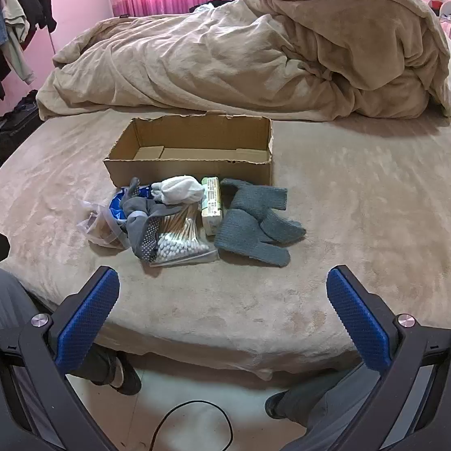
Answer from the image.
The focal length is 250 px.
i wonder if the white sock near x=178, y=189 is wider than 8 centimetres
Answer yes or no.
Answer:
no
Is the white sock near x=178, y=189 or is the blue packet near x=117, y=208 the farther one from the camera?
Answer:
the blue packet
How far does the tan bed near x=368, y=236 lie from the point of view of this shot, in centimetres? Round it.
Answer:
31 centimetres
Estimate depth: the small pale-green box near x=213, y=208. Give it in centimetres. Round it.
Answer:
31 centimetres
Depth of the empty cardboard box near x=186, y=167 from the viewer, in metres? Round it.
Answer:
0.34 metres
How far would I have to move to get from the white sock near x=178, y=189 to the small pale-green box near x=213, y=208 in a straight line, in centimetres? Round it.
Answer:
5 centimetres
